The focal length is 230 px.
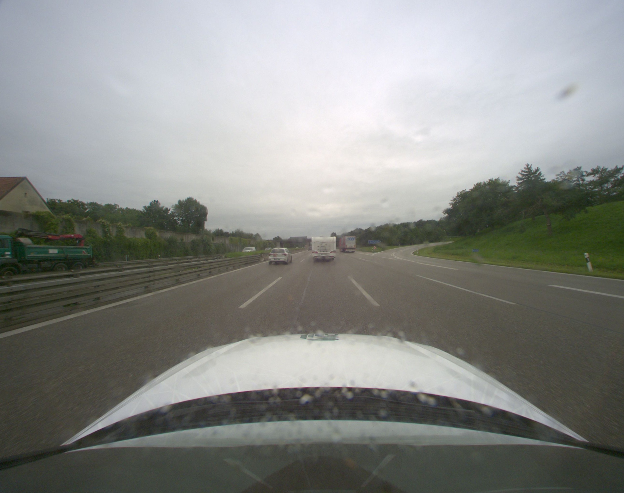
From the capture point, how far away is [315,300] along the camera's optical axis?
21.8 ft

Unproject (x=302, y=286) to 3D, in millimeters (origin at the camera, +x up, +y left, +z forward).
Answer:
(-1578, 552, 8960)

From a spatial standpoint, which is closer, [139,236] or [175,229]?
[139,236]

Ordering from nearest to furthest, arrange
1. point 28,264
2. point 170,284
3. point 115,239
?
point 170,284 < point 28,264 < point 115,239

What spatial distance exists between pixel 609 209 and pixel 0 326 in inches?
1773

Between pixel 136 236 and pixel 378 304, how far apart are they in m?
47.7

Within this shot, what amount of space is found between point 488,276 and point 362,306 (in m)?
8.89

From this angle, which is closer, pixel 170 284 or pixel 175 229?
pixel 170 284

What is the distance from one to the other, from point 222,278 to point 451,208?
6667cm

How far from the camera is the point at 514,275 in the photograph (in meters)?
11.3

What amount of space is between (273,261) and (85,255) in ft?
58.0

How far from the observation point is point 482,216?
4544 cm

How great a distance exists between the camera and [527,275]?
11110 millimetres

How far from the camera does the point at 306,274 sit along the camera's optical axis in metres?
13.1

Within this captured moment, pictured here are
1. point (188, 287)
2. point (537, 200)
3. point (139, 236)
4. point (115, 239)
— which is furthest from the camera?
point (139, 236)

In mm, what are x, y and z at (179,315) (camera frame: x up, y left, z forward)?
(-1557, 3042, 5193)

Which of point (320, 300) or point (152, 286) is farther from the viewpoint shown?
point (152, 286)

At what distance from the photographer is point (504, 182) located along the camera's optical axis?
44.0m

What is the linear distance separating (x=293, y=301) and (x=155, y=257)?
47837 mm

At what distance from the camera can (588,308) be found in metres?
5.35

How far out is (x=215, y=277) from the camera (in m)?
12.1

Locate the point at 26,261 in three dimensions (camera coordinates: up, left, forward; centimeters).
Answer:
(-115, 2091, 1686)

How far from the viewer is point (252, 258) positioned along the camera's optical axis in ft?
73.8
